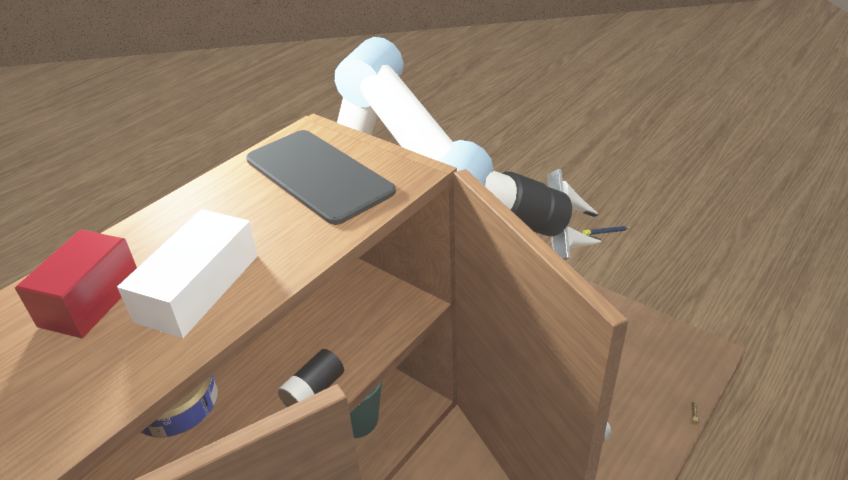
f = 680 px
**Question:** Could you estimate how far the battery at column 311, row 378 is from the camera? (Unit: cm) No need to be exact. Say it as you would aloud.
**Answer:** sixty-six centimetres

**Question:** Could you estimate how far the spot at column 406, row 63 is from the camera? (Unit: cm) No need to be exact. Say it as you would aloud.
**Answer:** three hundred forty-five centimetres

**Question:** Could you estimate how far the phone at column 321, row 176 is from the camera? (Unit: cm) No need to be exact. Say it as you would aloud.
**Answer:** sixty-six centimetres

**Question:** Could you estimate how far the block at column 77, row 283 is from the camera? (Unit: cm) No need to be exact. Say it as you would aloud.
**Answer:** fifty centimetres

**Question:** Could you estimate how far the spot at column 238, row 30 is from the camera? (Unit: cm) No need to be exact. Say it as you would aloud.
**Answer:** three hundred sixty-five centimetres

